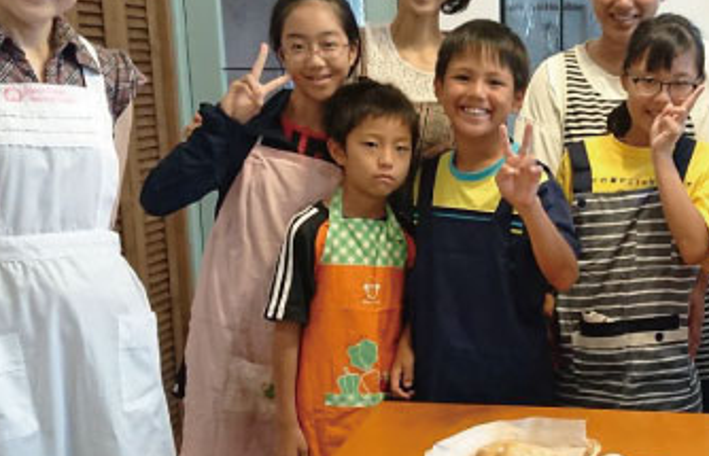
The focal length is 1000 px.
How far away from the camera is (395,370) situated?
176cm

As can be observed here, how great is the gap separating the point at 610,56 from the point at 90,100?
3.35 ft

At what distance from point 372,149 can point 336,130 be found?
0.35ft

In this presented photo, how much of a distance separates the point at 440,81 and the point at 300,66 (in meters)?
0.30

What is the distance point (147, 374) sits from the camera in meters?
1.65

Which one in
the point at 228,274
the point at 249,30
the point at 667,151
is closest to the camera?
the point at 667,151

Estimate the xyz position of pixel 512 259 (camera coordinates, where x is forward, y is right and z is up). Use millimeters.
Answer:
(1669, 268, -54)

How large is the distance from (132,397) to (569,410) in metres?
0.71

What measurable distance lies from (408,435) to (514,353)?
0.28m

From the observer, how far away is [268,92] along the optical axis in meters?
1.93

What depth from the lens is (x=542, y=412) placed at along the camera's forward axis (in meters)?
1.60

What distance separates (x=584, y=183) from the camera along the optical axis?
5.75 ft

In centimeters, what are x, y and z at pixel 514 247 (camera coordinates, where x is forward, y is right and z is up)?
(167, 27, -3)

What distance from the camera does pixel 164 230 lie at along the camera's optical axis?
3735mm

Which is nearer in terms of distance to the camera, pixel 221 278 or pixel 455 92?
pixel 455 92

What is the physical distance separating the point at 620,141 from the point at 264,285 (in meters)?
0.73

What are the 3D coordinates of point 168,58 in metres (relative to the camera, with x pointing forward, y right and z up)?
(3.79, -0.68, 0.62)

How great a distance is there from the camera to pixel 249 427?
2.02m

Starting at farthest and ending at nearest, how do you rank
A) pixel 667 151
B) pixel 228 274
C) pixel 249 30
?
pixel 249 30 > pixel 228 274 > pixel 667 151

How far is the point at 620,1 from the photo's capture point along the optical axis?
1937mm

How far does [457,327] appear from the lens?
169cm

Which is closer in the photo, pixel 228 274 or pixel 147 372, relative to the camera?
pixel 147 372

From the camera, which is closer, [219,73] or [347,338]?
[347,338]
